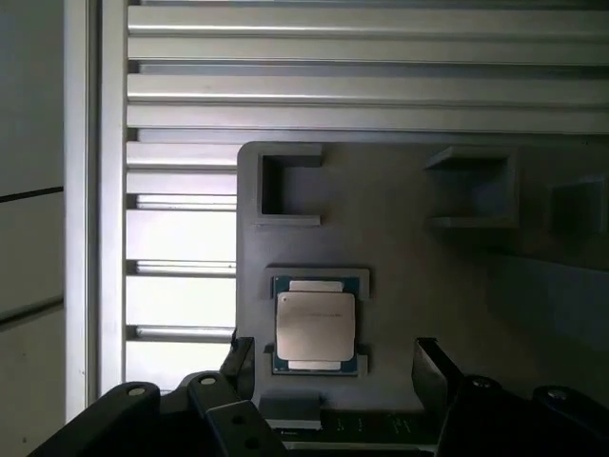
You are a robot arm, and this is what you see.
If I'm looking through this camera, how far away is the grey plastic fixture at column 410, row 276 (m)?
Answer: About 0.216 meters.
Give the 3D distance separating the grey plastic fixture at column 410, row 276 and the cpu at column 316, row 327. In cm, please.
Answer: About 6.2 centimeters.
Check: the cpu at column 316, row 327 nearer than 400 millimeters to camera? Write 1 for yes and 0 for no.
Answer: 1
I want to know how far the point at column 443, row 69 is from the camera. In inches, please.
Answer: About 8.6 inches.
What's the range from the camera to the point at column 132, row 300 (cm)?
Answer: About 22.6 centimeters.
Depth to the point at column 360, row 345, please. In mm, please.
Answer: About 218 millimeters.
